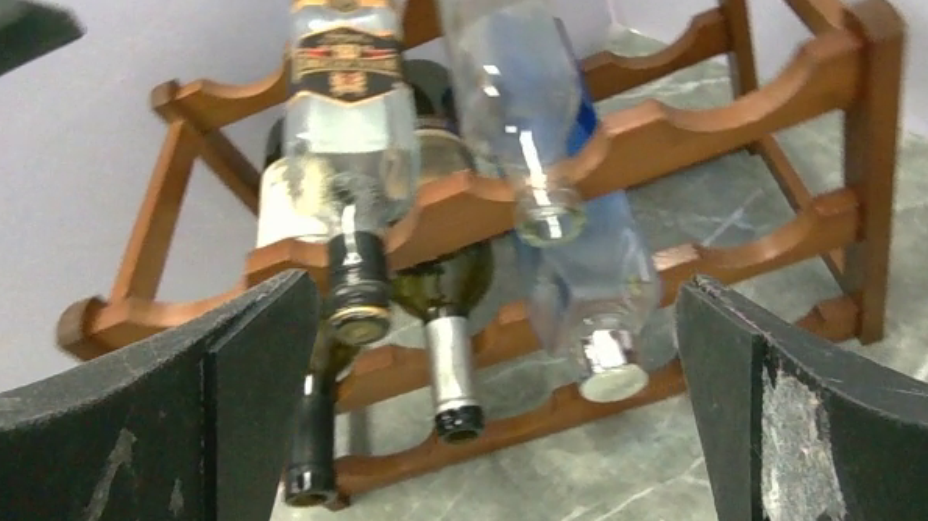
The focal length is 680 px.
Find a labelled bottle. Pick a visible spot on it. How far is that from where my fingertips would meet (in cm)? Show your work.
Where the fingertips would meet: pixel (495, 291), depth ≈ 14.9 cm
Labelled bottle: pixel (351, 139), depth ≈ 33.7 cm
Forward = object depth - fingertip depth = 33.7 - 14.9 = 18.8 cm
Right of the fingertips ≈ -7.9 cm
Down from the fingertips ≈ -5.2 cm
Straight-line distance = √(forward² + right² + down²) = √(18.8² + (-7.9)² + (-5.2)²) = 21.0 cm
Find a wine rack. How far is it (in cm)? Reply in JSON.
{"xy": [654, 139], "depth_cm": 31.4}
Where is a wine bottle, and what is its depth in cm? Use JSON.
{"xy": [443, 286], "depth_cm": 42.0}
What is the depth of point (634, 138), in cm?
31.2
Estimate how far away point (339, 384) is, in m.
0.432
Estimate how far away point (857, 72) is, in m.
0.306
